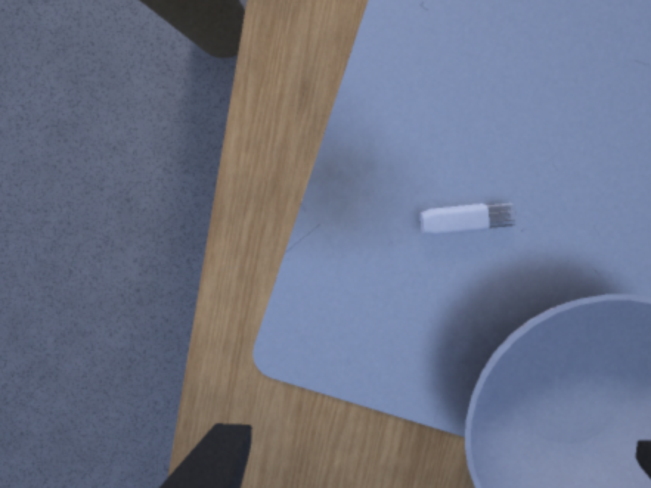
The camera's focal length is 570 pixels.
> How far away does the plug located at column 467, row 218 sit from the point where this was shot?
It's roughly 301 millimetres from the lens.
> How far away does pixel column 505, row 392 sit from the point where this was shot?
It's roughly 328 millimetres from the lens.
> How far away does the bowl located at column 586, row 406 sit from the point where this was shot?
It's roughly 332 millimetres from the lens.
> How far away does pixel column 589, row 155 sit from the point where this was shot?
It's roughly 309 millimetres from the lens.
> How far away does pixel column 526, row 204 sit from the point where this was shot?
It's roughly 313 millimetres from the lens.
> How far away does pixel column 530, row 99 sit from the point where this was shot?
It's roughly 302 millimetres from the lens.
